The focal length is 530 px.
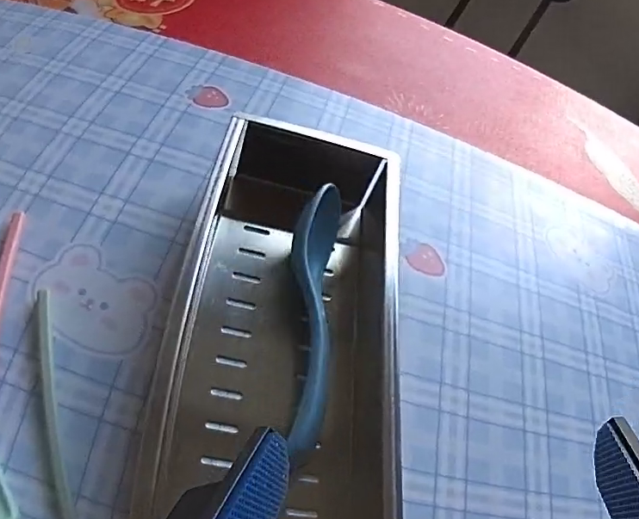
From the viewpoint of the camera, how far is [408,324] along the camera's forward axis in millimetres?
279

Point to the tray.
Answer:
(188, 353)

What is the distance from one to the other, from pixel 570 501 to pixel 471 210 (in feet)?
0.656

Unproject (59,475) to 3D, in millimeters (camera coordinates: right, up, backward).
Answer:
(-108, -80, -182)

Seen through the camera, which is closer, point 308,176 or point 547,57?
point 308,176

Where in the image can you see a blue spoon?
(317, 318)

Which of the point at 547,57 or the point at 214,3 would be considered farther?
the point at 547,57

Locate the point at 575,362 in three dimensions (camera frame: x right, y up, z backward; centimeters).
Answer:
(15.5, -6.3, -29.4)

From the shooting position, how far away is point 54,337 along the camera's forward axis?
22.0 cm

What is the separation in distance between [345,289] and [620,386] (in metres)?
0.186

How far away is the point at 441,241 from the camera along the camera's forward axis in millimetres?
323

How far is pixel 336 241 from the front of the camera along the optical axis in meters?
0.294

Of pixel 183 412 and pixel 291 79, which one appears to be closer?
pixel 183 412

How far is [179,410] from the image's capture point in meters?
0.217

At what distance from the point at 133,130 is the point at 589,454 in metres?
0.330

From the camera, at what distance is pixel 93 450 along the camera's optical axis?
197 millimetres

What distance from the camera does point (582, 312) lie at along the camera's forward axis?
1.058ft

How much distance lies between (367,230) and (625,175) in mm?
327

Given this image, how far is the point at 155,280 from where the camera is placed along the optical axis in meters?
0.254
